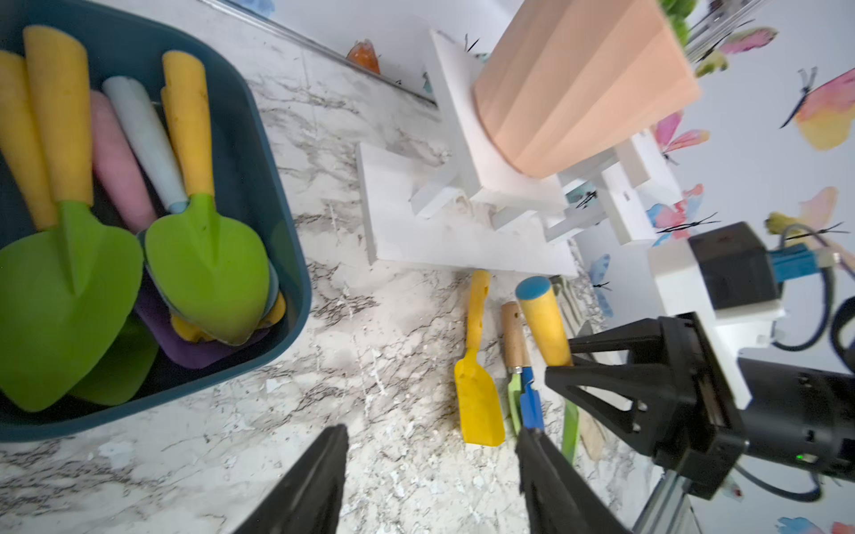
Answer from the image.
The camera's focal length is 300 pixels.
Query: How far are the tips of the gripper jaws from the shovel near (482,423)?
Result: 26.3cm
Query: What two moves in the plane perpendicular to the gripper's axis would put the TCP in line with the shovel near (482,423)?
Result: right: 5.6cm; down: 20.0cm
